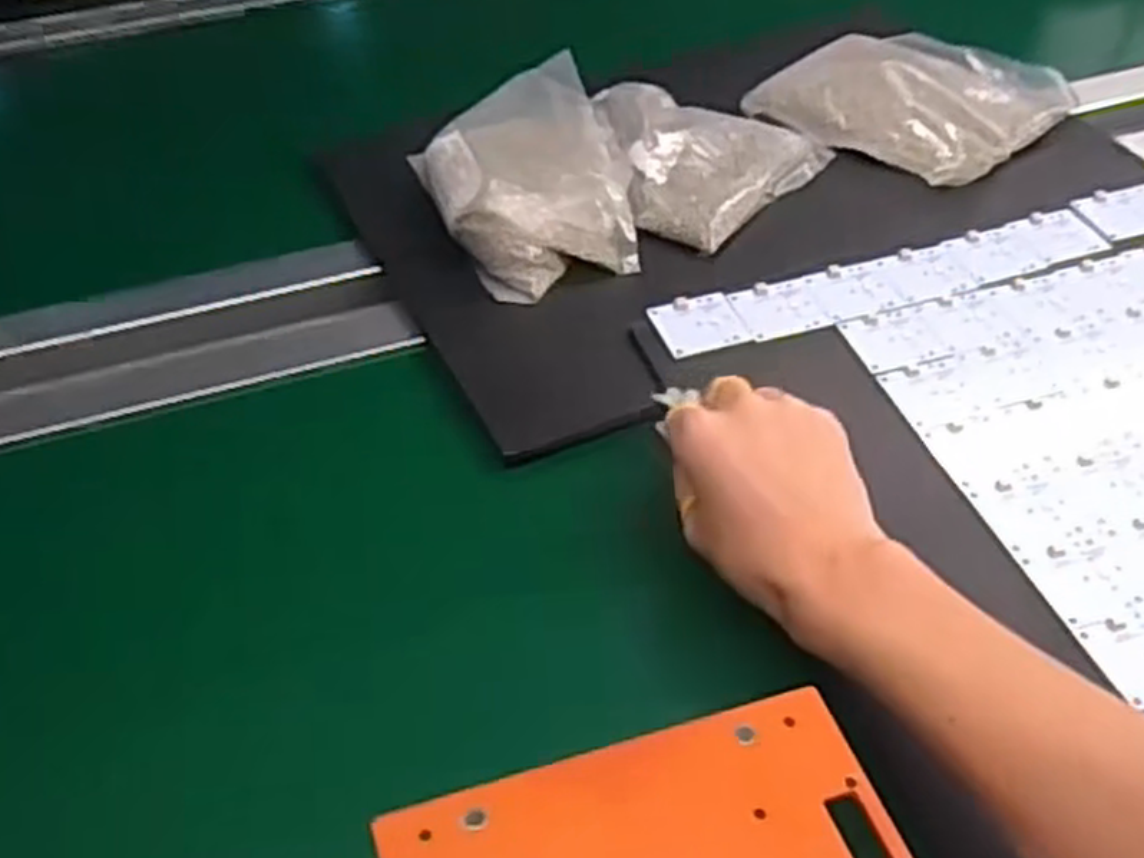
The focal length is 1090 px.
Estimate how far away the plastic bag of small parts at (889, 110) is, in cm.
75.4
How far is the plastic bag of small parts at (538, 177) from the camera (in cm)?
68.2
